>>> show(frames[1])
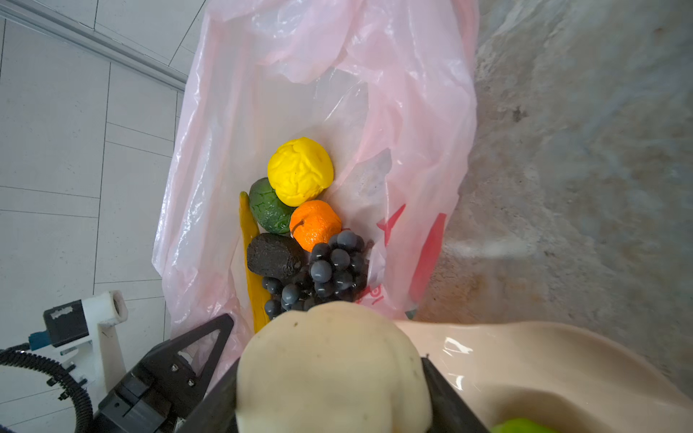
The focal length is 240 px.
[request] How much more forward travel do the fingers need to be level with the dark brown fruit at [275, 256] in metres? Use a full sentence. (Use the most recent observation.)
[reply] The gripper's remaining advance to be level with the dark brown fruit at [275, 256] is 0.183 meters.
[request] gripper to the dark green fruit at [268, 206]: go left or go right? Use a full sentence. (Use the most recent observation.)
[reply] To center on the dark green fruit at [268, 206], the arm must translate left.
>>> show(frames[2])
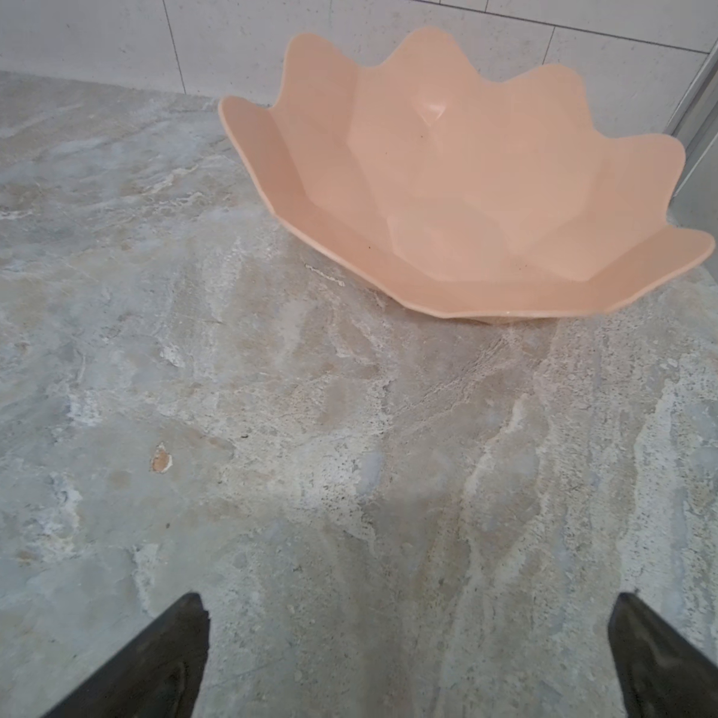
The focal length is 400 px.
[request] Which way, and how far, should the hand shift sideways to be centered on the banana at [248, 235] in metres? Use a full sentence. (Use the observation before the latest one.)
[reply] The sideways correction needed to align the end effector with the banana at [248, 235] is 0.111 meters to the left.
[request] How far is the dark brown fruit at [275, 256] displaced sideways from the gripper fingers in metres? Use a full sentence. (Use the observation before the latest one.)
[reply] For the fingers to line up with the dark brown fruit at [275, 256], the hand should shift 0.066 meters to the left.
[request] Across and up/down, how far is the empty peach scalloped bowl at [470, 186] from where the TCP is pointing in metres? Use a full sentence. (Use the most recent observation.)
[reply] Getting the TCP in line with the empty peach scalloped bowl at [470, 186] takes 0.052 meters to the right and 0.077 meters up.
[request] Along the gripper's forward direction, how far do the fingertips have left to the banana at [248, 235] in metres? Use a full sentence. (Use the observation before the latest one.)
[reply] The fingertips would draw level with the banana at [248, 235] after a forward move of 0.227 meters.
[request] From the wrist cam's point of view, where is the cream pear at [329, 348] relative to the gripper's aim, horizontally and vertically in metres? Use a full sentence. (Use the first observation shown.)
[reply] The horizontal and vertical correction to target the cream pear at [329, 348] is 0.000 meters to the left and 0.024 meters up.
